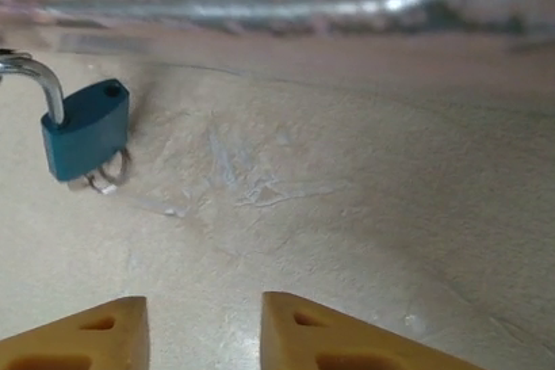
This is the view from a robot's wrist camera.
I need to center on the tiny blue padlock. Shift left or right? Left
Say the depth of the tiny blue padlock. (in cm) 14.5 centimetres
